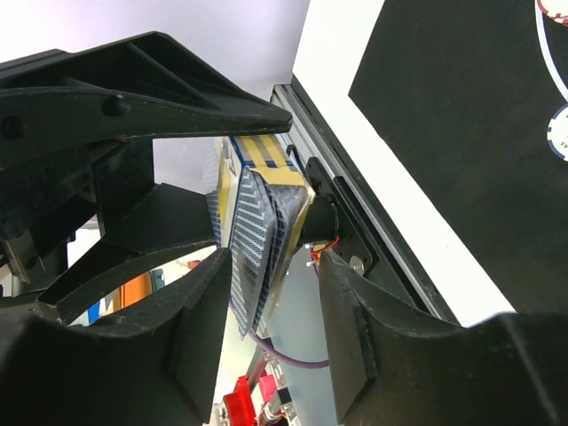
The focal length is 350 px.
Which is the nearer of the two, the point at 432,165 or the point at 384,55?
the point at 432,165

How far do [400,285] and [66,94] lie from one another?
369 mm

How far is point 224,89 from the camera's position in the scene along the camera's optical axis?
172 millimetres

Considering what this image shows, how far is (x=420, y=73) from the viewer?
333 millimetres

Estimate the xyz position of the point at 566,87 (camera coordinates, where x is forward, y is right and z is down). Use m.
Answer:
(0.223, 0.184, -0.080)

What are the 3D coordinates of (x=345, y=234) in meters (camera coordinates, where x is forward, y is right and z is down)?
(0.475, 0.086, 0.031)

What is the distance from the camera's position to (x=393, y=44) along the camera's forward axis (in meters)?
0.362

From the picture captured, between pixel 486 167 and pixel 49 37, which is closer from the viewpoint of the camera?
pixel 486 167

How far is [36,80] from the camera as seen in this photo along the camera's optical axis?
0.388 feet

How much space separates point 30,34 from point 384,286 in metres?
0.572

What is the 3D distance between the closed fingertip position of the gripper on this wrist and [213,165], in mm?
72

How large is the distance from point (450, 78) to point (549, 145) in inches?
4.27

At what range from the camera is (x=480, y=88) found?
0.278m

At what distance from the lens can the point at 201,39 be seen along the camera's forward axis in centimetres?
55.0

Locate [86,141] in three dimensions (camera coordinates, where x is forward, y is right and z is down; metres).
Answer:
(0.127, -0.072, -0.026)

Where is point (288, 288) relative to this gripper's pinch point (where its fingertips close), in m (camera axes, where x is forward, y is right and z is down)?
(0.562, 0.017, 0.138)

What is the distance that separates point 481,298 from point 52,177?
322 millimetres

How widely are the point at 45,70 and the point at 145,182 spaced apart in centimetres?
9.8

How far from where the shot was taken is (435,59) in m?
0.315

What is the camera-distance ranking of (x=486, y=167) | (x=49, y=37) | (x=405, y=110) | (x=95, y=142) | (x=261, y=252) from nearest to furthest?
(x=261, y=252)
(x=95, y=142)
(x=486, y=167)
(x=405, y=110)
(x=49, y=37)

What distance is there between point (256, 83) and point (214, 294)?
59.1 centimetres

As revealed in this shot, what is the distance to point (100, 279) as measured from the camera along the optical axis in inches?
6.71

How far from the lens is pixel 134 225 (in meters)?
0.195

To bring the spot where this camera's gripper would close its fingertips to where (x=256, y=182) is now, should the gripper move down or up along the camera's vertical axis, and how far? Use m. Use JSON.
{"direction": "up", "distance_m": 0.030}

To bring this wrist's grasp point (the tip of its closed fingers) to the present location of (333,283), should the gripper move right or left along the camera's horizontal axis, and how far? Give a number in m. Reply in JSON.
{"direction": "right", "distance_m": 0.018}

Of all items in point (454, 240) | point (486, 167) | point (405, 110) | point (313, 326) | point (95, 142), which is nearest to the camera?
point (95, 142)
